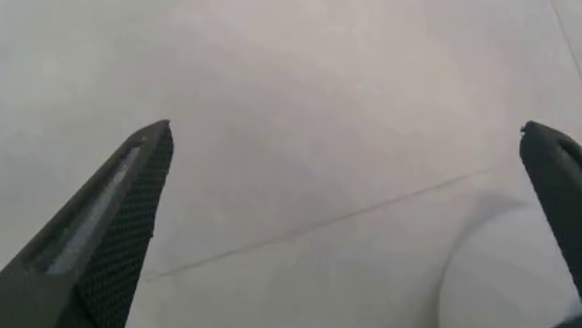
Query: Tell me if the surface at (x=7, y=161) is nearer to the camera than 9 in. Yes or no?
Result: no
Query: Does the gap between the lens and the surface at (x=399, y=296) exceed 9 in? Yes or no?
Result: yes
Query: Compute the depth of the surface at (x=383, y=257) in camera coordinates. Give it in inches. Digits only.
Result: 18.1
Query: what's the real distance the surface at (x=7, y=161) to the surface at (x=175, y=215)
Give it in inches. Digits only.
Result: 6.9
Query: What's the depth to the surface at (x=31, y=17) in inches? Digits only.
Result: 18.8
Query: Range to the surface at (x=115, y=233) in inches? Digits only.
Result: 4.6
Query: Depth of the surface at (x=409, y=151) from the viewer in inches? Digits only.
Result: 18.7
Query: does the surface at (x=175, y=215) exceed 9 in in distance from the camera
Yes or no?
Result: yes
